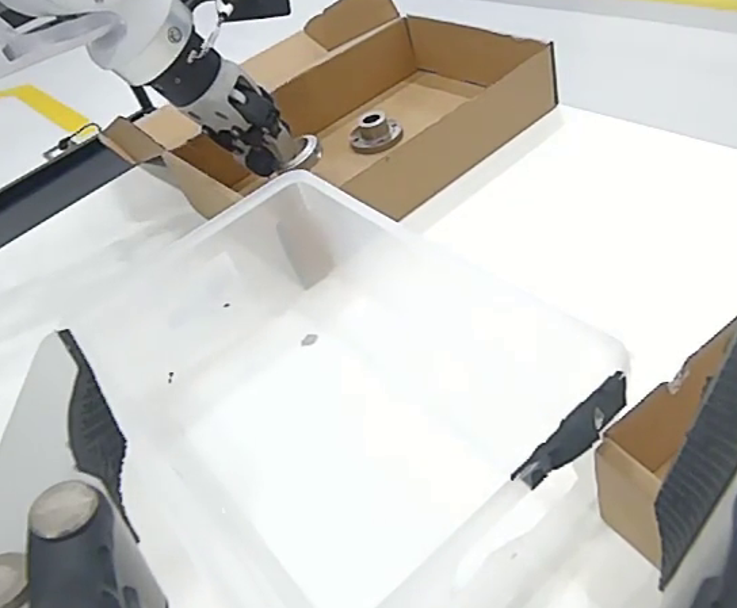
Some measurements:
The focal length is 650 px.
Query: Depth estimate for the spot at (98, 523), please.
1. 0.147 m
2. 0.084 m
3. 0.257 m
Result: 2
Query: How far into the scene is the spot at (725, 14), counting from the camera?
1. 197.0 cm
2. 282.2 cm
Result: 1
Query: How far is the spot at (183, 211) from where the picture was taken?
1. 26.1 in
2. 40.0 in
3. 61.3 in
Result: 1
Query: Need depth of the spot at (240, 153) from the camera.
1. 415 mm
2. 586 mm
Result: 2
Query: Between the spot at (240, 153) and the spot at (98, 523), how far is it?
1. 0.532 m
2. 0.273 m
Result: 1
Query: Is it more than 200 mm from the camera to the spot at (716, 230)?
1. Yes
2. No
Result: 1
